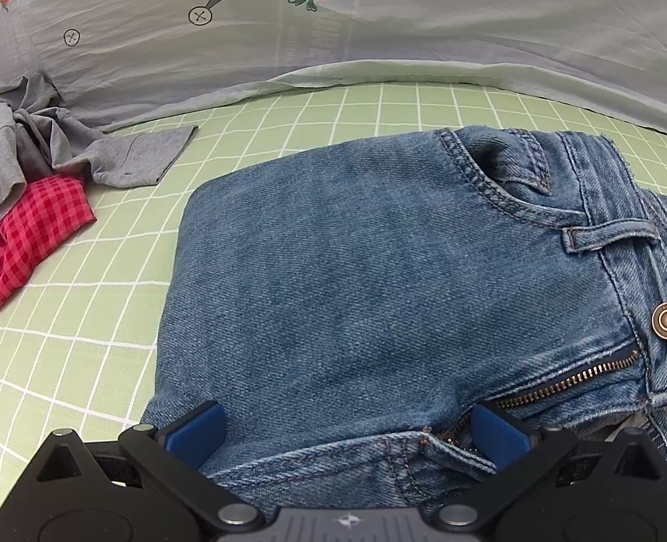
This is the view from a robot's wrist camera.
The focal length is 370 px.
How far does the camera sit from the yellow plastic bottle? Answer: I can't spot any yellow plastic bottle.
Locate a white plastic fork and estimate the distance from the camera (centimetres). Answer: No white plastic fork in view, so I can't say.
zipper visible? Yes or no? Answer: Yes.
Is the grey garment less than 70cm out from the lens? Yes or no? Answer: Yes.
Depth of the spot at [440, 424] from the viewer? Answer: 11.2cm.
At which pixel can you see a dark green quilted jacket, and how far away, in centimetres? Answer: This image doesn't seem to have a dark green quilted jacket in it.
